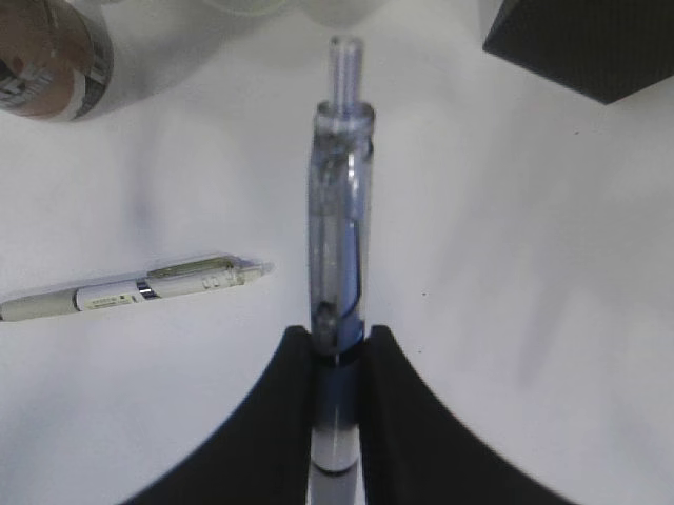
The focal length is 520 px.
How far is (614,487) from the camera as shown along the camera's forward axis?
0.272m

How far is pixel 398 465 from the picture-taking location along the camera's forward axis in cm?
6.8

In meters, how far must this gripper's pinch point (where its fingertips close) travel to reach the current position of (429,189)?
0.162

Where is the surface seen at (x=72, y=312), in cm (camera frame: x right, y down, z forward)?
(-13.8, 4.2, 26.9)

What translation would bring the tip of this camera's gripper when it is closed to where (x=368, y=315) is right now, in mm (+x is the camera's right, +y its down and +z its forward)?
(16, 18, 150)

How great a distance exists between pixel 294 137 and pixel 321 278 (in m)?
0.179

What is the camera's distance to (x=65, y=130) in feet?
0.892

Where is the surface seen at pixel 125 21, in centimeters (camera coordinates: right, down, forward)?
(-11.0, -10.8, 26.8)

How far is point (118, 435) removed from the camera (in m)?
0.278

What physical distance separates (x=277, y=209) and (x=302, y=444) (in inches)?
7.59

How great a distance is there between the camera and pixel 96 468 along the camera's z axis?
0.915 feet

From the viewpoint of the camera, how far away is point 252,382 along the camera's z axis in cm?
27.5

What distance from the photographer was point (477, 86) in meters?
0.265

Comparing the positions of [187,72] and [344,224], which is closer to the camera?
[344,224]

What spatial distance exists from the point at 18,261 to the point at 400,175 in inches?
8.14

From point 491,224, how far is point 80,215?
0.215m

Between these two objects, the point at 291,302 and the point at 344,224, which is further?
the point at 291,302

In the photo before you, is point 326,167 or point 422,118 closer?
point 326,167

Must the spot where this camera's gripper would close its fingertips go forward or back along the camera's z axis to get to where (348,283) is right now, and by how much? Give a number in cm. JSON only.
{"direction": "back", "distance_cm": 2.0}

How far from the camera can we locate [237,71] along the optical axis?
26.7 cm

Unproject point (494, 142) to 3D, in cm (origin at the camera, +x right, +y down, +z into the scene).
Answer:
(8.0, -4.6, 26.6)

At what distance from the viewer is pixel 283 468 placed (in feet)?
0.220

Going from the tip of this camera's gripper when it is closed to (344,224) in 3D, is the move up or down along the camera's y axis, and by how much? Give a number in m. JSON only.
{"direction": "up", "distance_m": 0.027}

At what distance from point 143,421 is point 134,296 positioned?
0.069 meters

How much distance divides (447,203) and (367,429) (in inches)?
7.25
